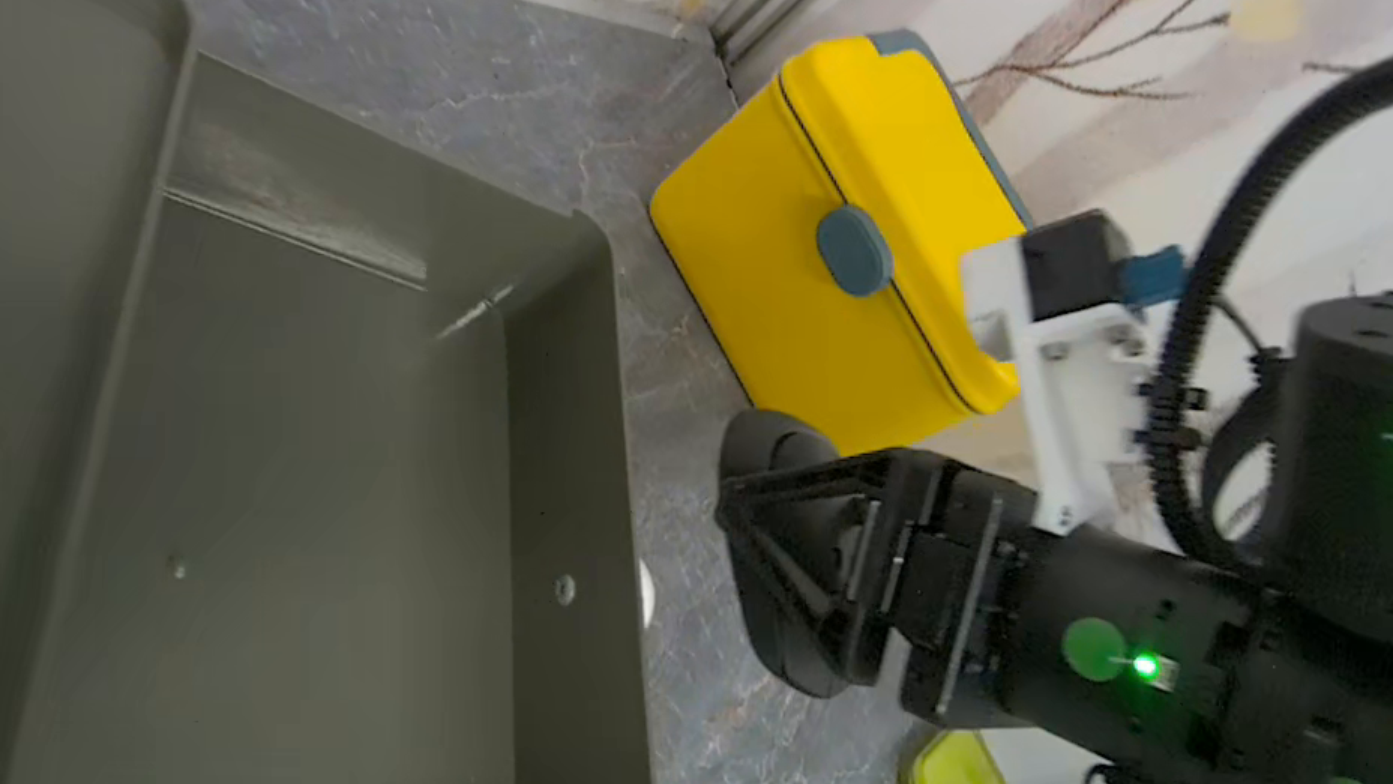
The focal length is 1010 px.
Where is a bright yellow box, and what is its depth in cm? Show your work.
Location: (826, 211)
Opposite edges: (766, 85), (951, 422)
Size in pixels = √((951 − 766)² + (422 − 85)²) = 384 px
True size ≈ 20.2 cm
Depth = focal length × true size ÷ size in pixels = 1010 × 20.2 ÷ 384 = 53.1 cm
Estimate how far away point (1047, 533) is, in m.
0.278
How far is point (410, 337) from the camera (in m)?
0.302
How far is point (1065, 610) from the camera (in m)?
0.262
